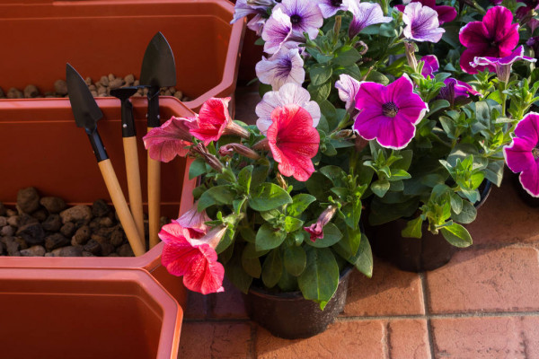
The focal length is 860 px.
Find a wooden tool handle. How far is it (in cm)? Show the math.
Pixel: (154, 199)
Edges: (148, 153), (154, 245)
Apparent size = √((154 − 148)² + (245 − 153)²) = 92 px
Real size ≈ 9.7 cm
Depth = focal length × real size ÷ apparent size = 860 × 9.7 ÷ 92 = 90.7 cm
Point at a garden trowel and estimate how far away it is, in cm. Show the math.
Pixel: (154, 81)
Edges: (153, 246), (158, 32)
Apparent size = √((158 − 153)² + (246 − 32)²) = 214 px
Real size ≈ 22.8 cm
Depth = focal length × real size ÷ apparent size = 860 × 22.8 ÷ 214 = 91.6 cm
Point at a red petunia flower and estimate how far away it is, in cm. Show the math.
Pixel: (293, 141)
Edges: (287, 105), (301, 180)
Apparent size = √((301 − 287)² + (180 − 105)²) = 76 px
Real size ≈ 6.5 cm
Depth = focal length × real size ÷ apparent size = 860 × 6.5 ÷ 76 = 73.6 cm
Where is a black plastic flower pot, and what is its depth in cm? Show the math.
Pixel: (414, 247)
Edges: (375, 254), (490, 192)
Apparent size = √((490 − 375)² + (254 − 192)²) = 131 px
Real size ≈ 14.7 cm
Depth = focal length × real size ÷ apparent size = 860 × 14.7 ÷ 131 = 96.5 cm
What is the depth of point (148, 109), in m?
0.892
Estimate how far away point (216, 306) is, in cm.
98.6
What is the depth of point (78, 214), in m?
0.983
